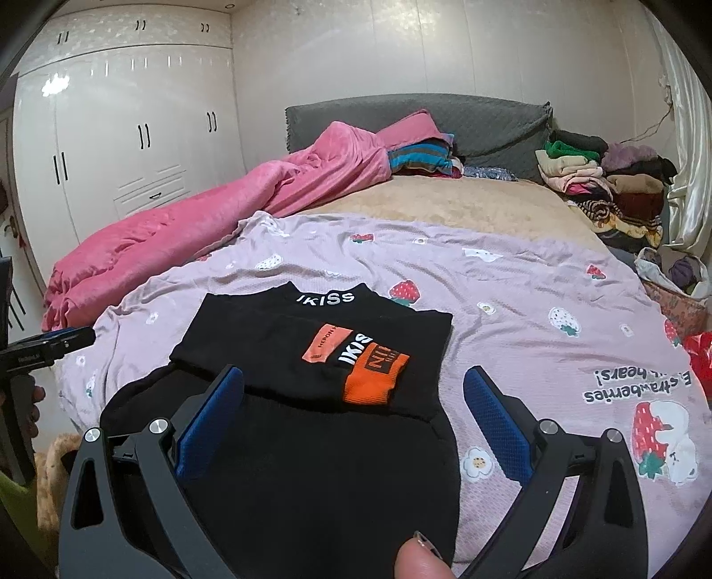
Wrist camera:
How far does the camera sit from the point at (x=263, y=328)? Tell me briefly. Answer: The scene depth at the point at (x=263, y=328) is 383 millimeters.
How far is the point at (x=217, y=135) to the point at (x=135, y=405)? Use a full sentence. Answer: The real-world distance between the point at (x=217, y=135) and the point at (x=135, y=405) is approximately 2797 millimeters.
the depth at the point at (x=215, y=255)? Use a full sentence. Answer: The point at (x=215, y=255) has a depth from the camera of 703 millimeters.
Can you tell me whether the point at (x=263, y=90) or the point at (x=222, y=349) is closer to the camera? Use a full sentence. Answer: In the comparison between the point at (x=263, y=90) and the point at (x=222, y=349), the closer to the camera is the point at (x=222, y=349).
